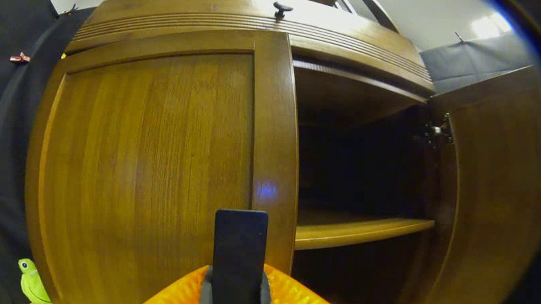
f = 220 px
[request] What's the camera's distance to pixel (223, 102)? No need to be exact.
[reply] Approx. 17cm.
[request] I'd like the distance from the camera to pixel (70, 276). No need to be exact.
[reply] Approx. 12cm.
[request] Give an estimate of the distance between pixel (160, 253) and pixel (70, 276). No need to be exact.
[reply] Approx. 14cm.
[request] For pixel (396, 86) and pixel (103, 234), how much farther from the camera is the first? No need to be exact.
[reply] Approx. 13cm.
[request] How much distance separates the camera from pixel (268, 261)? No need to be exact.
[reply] Approx. 14cm.
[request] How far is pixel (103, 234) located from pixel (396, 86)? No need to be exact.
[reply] Approx. 41cm.
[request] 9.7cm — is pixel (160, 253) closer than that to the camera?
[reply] No.
